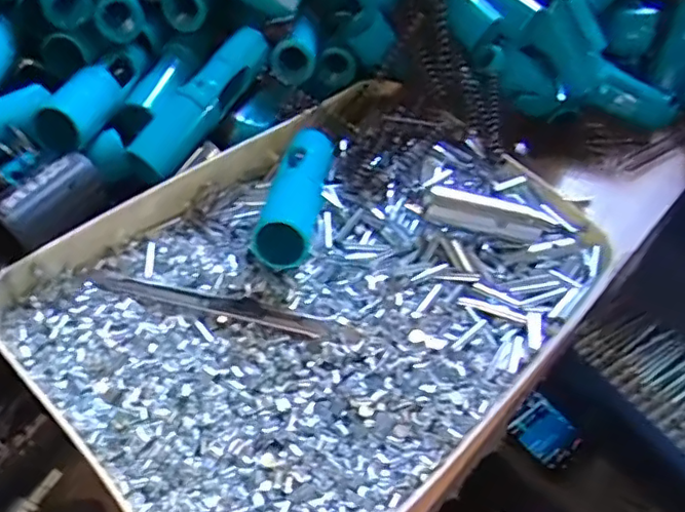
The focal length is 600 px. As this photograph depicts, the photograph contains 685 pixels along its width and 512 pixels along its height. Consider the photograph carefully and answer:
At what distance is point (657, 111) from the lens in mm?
528

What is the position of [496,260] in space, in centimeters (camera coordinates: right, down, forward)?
(9.2, 0.4, 37.7)

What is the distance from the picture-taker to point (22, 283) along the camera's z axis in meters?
0.296

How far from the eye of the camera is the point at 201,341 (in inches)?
12.38

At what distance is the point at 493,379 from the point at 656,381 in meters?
0.429

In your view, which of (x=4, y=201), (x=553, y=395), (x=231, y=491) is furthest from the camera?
(x=553, y=395)

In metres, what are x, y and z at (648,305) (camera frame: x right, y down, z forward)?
(0.352, 0.061, 0.725)

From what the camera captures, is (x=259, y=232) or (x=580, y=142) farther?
(x=580, y=142)

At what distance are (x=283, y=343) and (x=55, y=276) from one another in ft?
0.424

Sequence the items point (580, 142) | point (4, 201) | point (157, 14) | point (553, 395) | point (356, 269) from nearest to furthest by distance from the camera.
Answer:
point (4, 201), point (356, 269), point (157, 14), point (580, 142), point (553, 395)

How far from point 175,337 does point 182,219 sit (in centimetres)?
9.1

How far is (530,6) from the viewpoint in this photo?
45.4 centimetres

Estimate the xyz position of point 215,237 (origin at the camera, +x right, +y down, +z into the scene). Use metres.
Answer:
(-0.081, -0.010, 0.377)

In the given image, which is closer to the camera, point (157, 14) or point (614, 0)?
point (157, 14)

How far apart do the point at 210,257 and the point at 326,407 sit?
122 millimetres

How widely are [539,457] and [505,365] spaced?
0.407 metres

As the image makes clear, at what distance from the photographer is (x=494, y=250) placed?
1.272 feet

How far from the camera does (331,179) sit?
0.418 m

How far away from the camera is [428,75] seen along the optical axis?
0.438 metres

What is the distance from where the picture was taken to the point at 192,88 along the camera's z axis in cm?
38.7

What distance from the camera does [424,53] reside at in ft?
1.422

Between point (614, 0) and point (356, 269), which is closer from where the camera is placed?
point (356, 269)

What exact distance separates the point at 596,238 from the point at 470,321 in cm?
10.5
